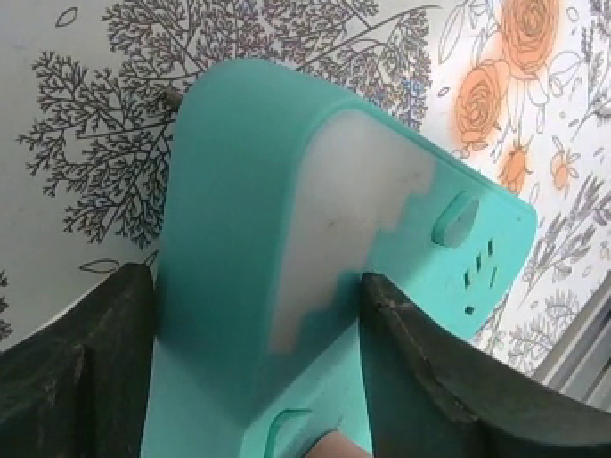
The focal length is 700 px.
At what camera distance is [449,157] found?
160 mm

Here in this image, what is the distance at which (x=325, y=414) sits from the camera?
15.6cm

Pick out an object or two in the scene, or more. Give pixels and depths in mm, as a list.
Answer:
- socket (298, 186): 117 mm

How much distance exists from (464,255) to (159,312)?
0.274ft

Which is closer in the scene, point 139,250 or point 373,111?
point 373,111

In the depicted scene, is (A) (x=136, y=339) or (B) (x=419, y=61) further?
(B) (x=419, y=61)

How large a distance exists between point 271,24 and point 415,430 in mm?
114

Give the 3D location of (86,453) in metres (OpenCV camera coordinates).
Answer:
(-0.029, 0.030, 0.091)

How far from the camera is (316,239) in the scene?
0.417 ft

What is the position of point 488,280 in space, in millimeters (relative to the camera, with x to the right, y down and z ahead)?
(52, 15, 206)

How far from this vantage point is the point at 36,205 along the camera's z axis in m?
0.139

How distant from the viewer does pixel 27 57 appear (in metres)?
0.130

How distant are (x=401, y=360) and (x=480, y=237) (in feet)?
0.319

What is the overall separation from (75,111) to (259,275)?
54 millimetres

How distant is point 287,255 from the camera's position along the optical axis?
12.2 cm

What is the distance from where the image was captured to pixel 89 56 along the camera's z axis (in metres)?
0.140

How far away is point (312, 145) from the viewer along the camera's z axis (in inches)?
4.56

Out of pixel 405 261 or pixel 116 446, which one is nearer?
pixel 116 446
